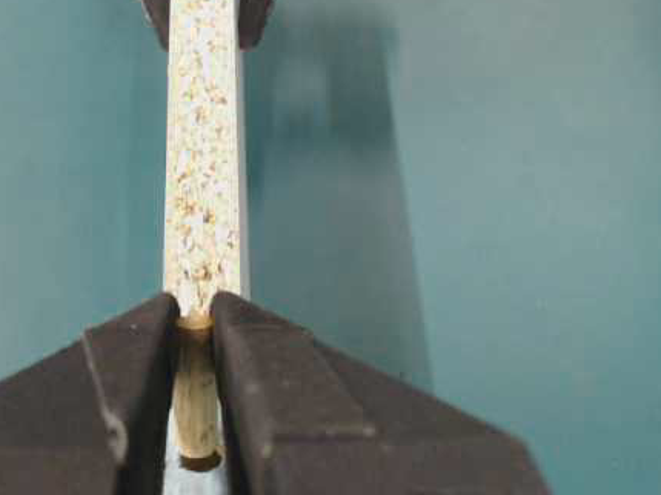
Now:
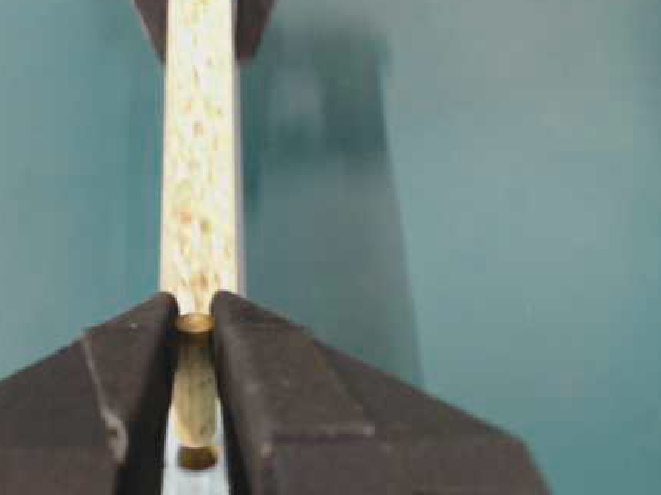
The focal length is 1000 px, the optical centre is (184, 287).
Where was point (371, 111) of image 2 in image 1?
[377, 98]
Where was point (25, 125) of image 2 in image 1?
[25, 116]
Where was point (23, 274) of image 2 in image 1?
[23, 269]
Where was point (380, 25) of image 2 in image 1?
[387, 9]
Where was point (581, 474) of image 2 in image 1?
[594, 472]
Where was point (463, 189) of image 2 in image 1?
[472, 178]
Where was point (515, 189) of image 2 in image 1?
[526, 178]
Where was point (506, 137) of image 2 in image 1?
[516, 124]
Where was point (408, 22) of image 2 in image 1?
[415, 5]
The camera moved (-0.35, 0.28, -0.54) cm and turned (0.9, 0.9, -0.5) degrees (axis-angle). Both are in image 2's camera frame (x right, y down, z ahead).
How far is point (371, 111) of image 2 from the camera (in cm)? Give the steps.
Same point in image 1: (377, 98)
Lens distortion: small
With the camera's turn undone = (377, 98) rotated by (-0.9, -0.9, 0.5) degrees = (362, 116)
Disparity in x = 362 − 371 = -9 px, too small to triangulate
Depth ≈ 29.9 cm
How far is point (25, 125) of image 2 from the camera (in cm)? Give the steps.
Same point in image 1: (25, 116)
Lens distortion: small
With the camera's turn undone = (25, 116) rotated by (-0.9, -0.9, 0.5) degrees = (11, 130)
Disparity in x = 11 − 25 = -14 px
Pixels from centre = 11 − 184 = -173 px
Depth = (focal length × move right − pixels from centre × move ahead) ÷ disparity = (1000 × (-0.35) − (-173) × (-0.54)) ÷ (-14) = (-350 − 93.42) ÷ (-14) = -443.42 ÷ (-14) = 31.7 cm
